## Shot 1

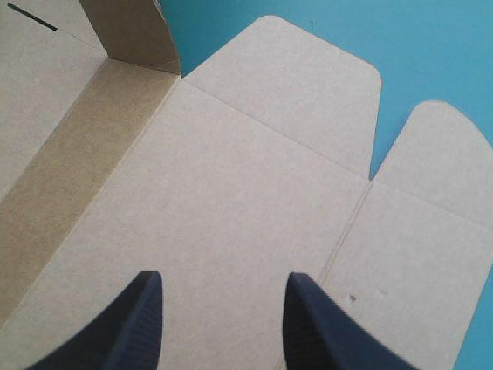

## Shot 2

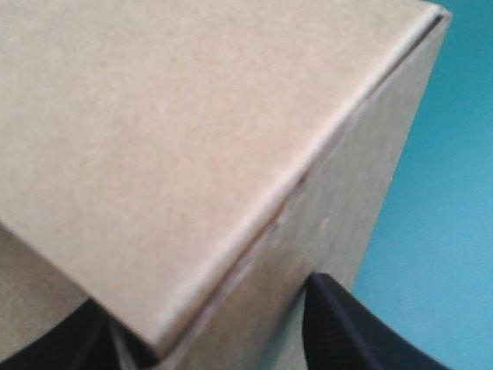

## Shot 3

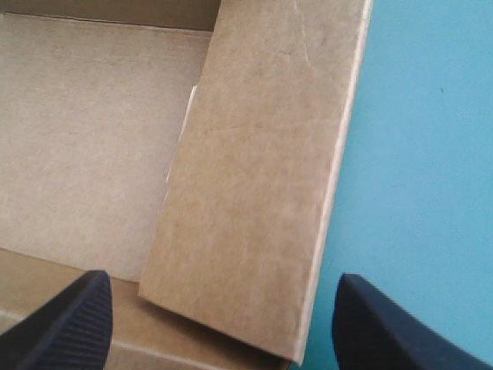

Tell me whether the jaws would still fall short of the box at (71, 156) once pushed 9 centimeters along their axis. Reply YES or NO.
YES
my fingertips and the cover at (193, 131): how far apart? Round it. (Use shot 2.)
6 centimeters
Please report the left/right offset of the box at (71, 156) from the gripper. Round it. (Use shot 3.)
11 centimeters to the left
